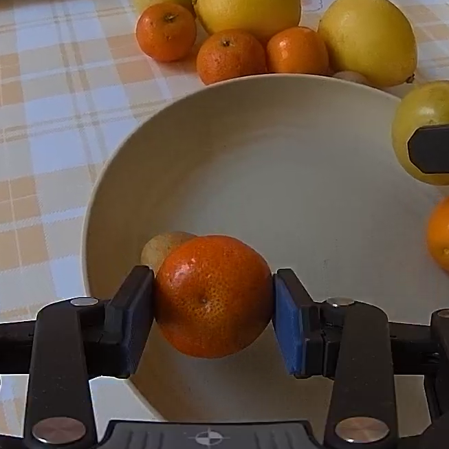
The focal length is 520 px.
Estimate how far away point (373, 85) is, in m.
0.281
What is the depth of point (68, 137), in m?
0.253
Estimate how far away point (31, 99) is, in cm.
27.1
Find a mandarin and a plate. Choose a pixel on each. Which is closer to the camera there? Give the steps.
Mandarin: pixel (213, 286), depth: about 13.8 cm
Plate: pixel (286, 165), depth: about 24.6 cm
Compare the depths: 13.8 < 24.6
Closer to the camera: mandarin
